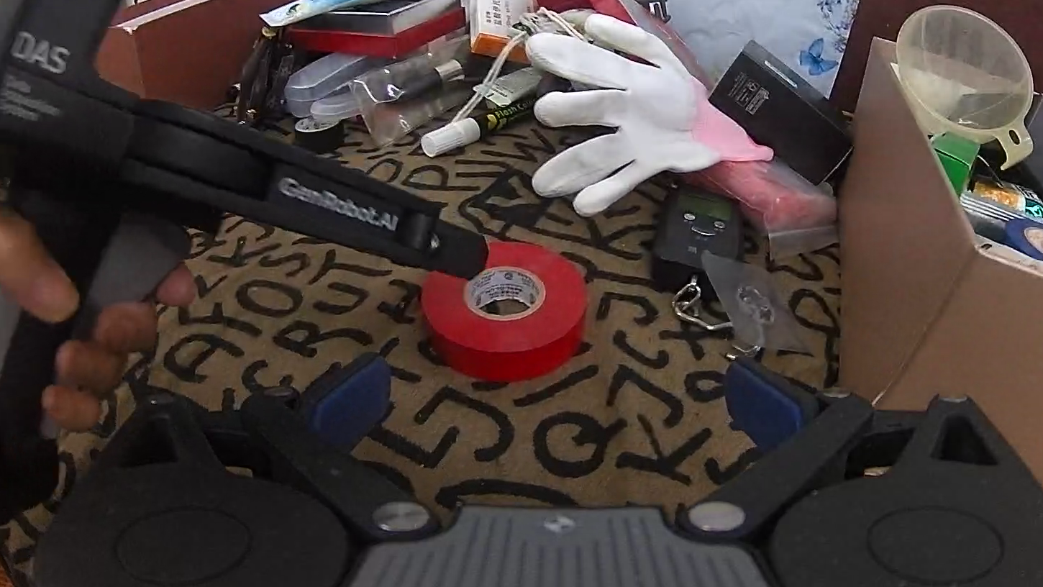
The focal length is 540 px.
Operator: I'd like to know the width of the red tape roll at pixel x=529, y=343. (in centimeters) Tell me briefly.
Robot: About 6.9 cm across.
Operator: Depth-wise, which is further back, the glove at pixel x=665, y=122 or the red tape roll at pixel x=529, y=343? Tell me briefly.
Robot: It's the glove.
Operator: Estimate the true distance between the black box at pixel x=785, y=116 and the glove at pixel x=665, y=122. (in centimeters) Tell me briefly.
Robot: About 9.0 cm, straight-line.
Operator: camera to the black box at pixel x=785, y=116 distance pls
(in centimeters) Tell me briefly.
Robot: 33.2 cm, roughly.
